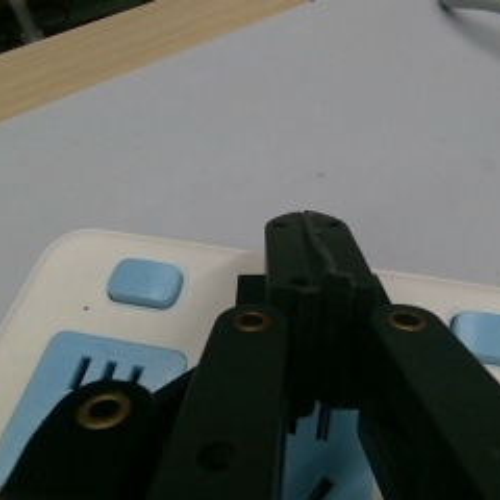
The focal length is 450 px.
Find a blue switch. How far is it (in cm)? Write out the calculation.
Location: (146, 280)
Edge pixels: (111, 277), (179, 289)
Apparent span = √((179 − 111)² + (289 − 277)²) = 69 px
Real span ≈ 1.8 cm
Distance from the camera = focal length × real span / apparent span = 450 × 1.8 / 69 = 11.7 cm
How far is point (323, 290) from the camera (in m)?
0.079
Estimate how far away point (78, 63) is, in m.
0.261
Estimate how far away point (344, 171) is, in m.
0.177
